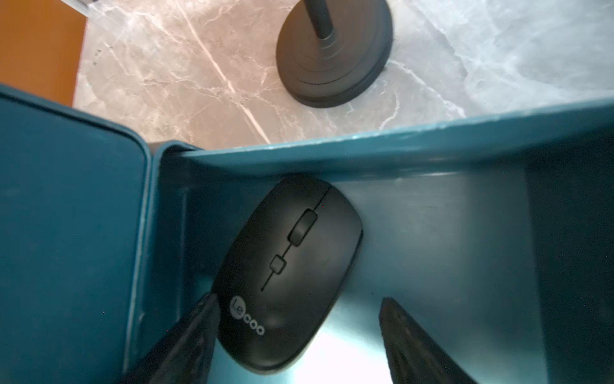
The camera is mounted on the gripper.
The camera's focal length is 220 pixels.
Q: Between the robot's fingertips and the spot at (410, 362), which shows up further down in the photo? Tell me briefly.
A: The spot at (410, 362) is further down in the photo.
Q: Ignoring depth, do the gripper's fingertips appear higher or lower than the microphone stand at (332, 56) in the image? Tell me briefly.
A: In the image, the gripper's fingertips appear lower than the microphone stand at (332, 56).
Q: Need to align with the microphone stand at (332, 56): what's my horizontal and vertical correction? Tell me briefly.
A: Translate 1.1 inches to the right and 3.9 inches up.
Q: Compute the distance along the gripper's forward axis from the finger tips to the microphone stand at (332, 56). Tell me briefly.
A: 6.5 inches in the pointing direction.
